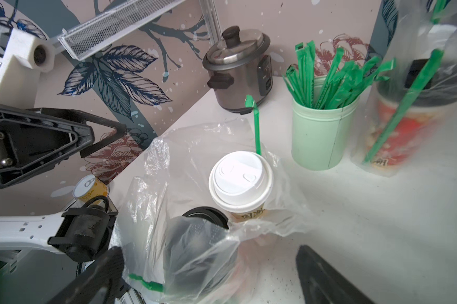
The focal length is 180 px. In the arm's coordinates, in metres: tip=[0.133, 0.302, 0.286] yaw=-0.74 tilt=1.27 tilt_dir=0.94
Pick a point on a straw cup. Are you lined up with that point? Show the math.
Straw cup: at (319, 135)
Where the gripper would land, going straight down: below the image
Gap right in the image ≈ 0.156 m
Gap up in the image ≈ 0.230 m
Image right, in the arm's axes = (cos(yaw), sin(yaw)) = (cos(-0.74), sin(-0.74)) = (0.738, -0.674)
Image up, in the arm's axes = (-sin(yaw), cos(yaw)) = (0.674, 0.738)
Move = gap right × image right + gap up × image up = 0.156 × (0.738, -0.674) + 0.230 × (0.674, 0.738) = (0.270, 0.065) m
New position = tip + move = (0.133, 0.302) + (0.270, 0.065) = (0.403, 0.367) m
Length of the move = √(0.270² + 0.065²) = 0.278 m
Lined up (within 0.02 m)? 0.278 ≥ 0.02, so no
